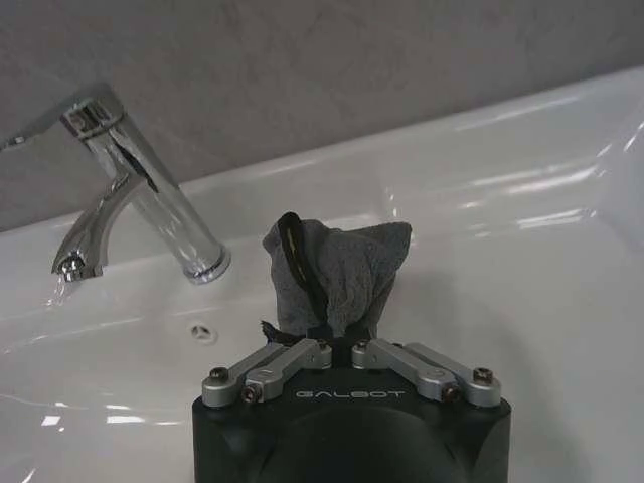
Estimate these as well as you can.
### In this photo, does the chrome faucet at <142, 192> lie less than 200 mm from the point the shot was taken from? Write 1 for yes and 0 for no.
0

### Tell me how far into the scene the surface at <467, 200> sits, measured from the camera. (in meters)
Depth: 0.315 m.

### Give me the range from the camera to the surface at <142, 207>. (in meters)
I'd estimate 0.326 m.

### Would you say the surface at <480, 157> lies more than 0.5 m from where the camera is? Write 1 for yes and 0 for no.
0

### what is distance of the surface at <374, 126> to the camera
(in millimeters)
Close to 350 mm.

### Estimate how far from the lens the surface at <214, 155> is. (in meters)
About 0.385 m.

